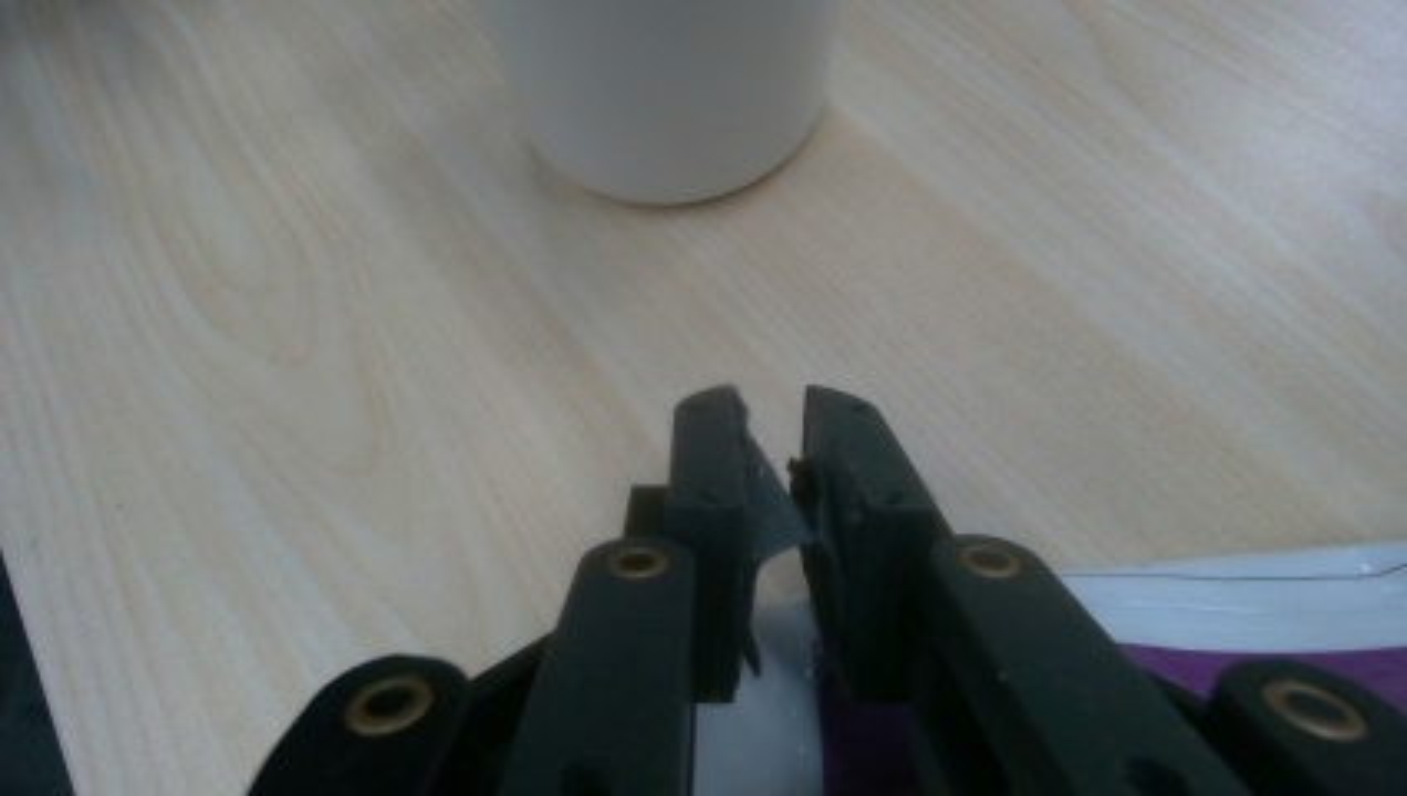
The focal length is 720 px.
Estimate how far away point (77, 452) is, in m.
0.143
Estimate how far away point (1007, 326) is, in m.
0.141
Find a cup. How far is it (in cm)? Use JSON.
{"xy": [665, 87], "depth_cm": 12.7}
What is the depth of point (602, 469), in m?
0.134
